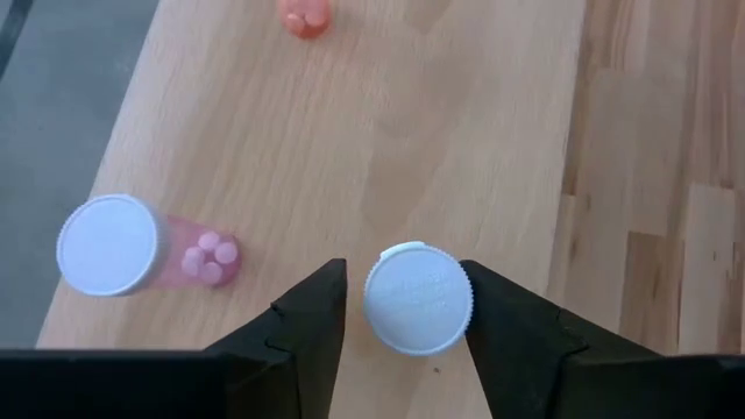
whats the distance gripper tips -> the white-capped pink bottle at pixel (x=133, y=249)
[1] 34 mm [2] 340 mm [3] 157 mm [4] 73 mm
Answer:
4
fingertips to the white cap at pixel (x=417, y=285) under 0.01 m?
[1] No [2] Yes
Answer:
1
